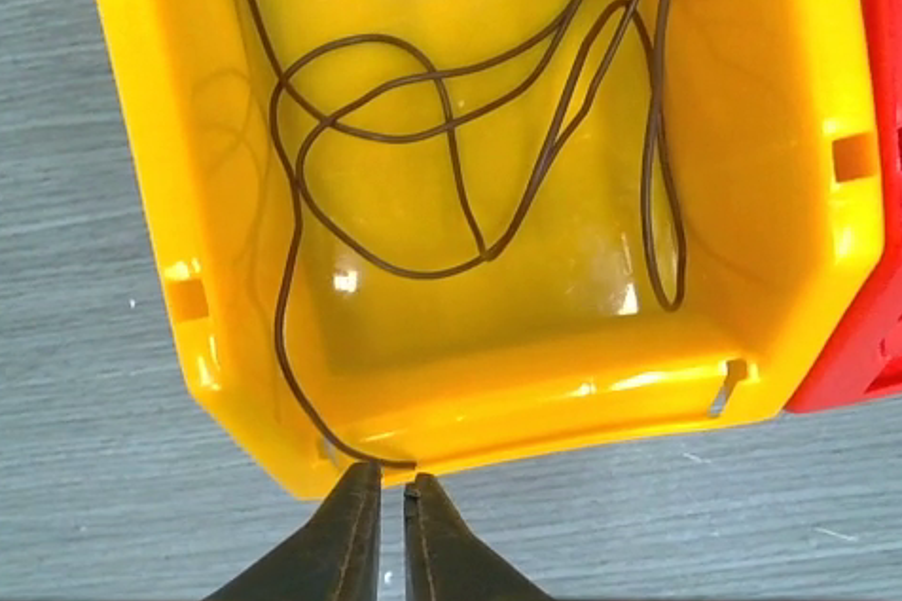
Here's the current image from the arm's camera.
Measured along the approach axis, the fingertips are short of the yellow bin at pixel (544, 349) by 0.044 m.
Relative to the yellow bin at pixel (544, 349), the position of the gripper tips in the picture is lower.
